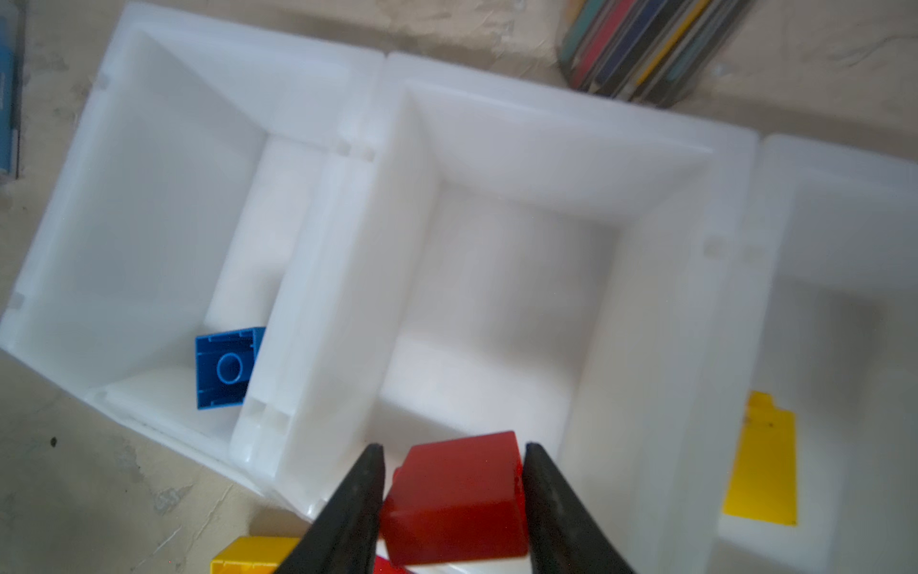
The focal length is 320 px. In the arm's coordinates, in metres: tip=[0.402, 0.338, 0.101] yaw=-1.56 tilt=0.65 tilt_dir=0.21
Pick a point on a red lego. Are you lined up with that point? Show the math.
Red lego: at (457, 496)
Going straight down, the gripper lands at: (450, 467)
Offset right in the picture ~ 0.003 m
Offset up in the picture ~ -0.003 m
Picture right, in the arm's axes = (cos(yaw), sin(yaw)) = (cos(-1.56), sin(-1.56)) = (0.011, -1.000)
Picture up, in the arm's axes = (-sin(yaw), cos(yaw)) = (1.000, 0.011)
Move = offset right * picture right + offset up * picture up = 0.003 * (0.011, -1.000) + (-0.003) * (1.000, 0.011) = (-0.003, -0.003) m
New position = tip + move = (0.402, 0.338) + (-0.003, -0.003) = (0.399, 0.335) m
Length of the move = sqrt((-0.003)**2 + (-0.003)**2) = 0.004 m
Lined up (within 0.02 m)? 0.004 < 0.02, so yes
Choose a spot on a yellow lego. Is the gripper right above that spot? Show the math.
Yellow lego: at (760, 467)
Going straight down, the gripper lands at: (450, 467)
Offset right in the picture ~ 0.112 m
Offset up in the picture ~ -0.010 m
Picture right, in the arm's axes = (cos(yaw), sin(yaw)) = (cos(-1.56), sin(-1.56)) = (0.011, -1.000)
Picture up, in the arm's axes = (-sin(yaw), cos(yaw)) = (1.000, 0.011)
Move = offset right * picture right + offset up * picture up = 0.112 * (0.011, -1.000) + (-0.010) * (1.000, 0.011) = (-0.009, -0.112) m
New position = tip + move = (0.402, 0.338) + (-0.009, -0.112) = (0.393, 0.226) m
Length of the move = sqrt((-0.009)**2 + (-0.112)**2) = 0.112 m
Lined up (within 0.02 m)? 0.112 >= 0.02, so no
